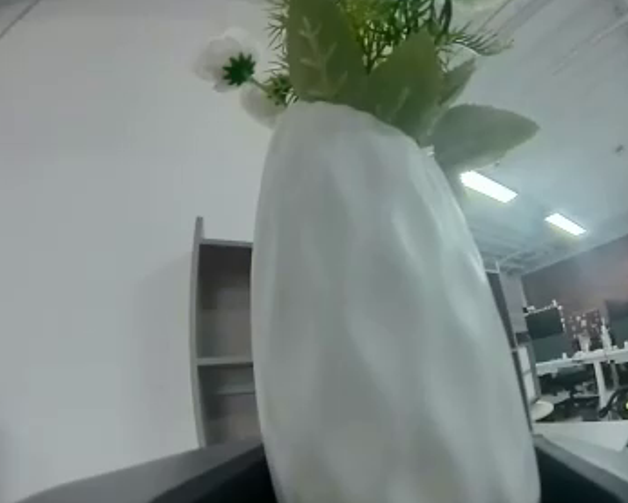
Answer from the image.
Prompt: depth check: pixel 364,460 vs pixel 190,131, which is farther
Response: Farther: pixel 190,131

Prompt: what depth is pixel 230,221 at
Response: 33 cm.

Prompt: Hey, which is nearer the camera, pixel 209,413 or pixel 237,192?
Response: Pixel 209,413 sits closer.

